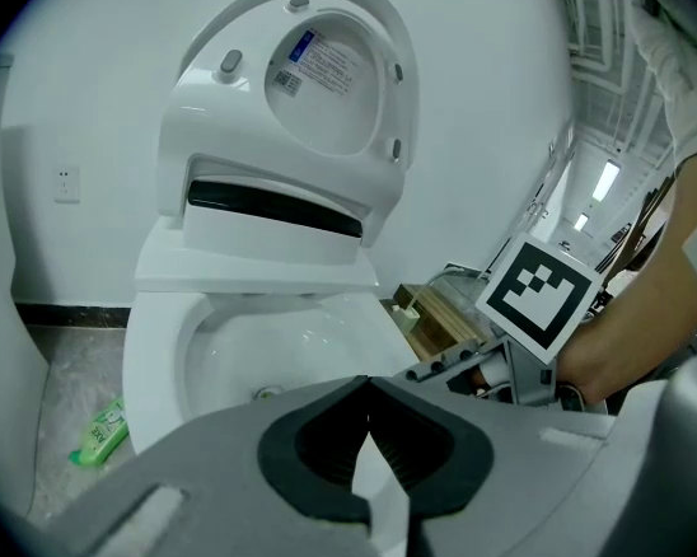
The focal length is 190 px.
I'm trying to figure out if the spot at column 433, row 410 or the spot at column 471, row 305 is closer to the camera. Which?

spot at column 433, row 410

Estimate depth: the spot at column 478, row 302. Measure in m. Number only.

0.115

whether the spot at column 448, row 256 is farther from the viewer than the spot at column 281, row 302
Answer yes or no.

yes

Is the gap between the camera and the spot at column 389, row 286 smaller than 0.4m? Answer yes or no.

no

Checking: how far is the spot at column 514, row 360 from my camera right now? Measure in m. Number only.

0.092

